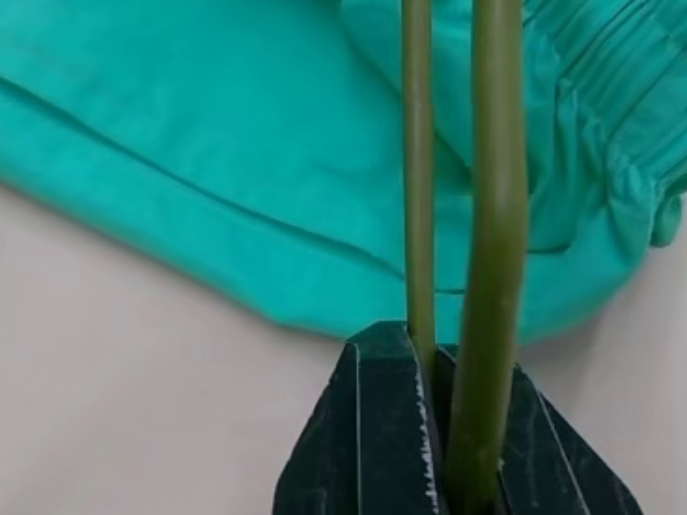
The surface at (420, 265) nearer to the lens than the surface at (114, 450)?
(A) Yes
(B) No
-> A
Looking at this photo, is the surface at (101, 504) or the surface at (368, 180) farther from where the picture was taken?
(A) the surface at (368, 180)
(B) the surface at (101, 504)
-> A
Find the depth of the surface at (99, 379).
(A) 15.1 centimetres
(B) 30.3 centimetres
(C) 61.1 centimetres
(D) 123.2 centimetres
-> A
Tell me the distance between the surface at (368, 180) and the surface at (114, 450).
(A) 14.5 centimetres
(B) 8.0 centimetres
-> B
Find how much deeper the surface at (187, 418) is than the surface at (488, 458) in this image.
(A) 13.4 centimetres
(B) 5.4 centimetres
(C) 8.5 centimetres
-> C
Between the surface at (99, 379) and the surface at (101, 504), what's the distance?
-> 2.5 centimetres.
